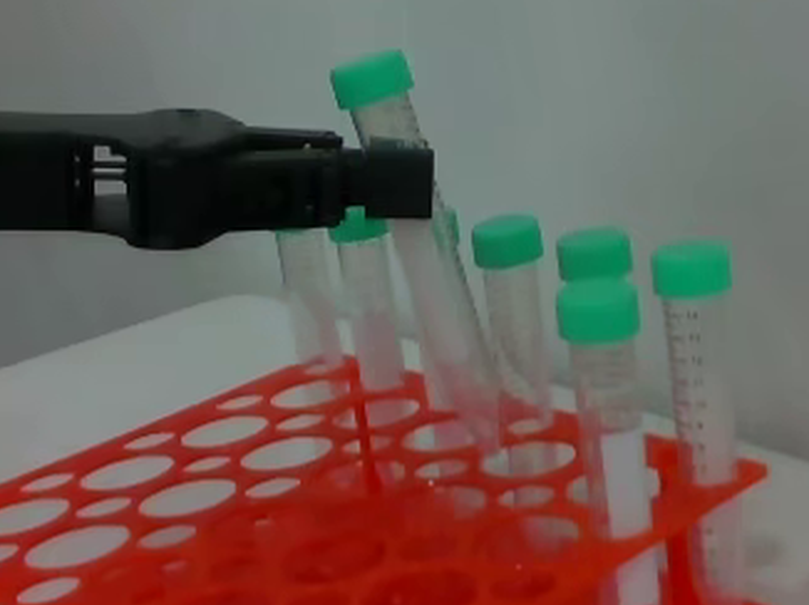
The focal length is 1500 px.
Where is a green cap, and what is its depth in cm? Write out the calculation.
Location: (363, 83)
Edges: (336, 91), (407, 68)
Size in the image = √((407 - 336)² + (91 - 68)²) = 75 px
Actual size ≈ 1.9 cm
Depth = focal length × actual size / size in the image = 1500 × 1.9 / 75 = 38.0 cm
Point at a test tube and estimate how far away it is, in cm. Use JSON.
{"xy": [601, 318], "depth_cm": 37.2}
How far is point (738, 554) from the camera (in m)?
0.43
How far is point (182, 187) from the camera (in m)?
0.35
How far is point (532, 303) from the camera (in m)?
0.46
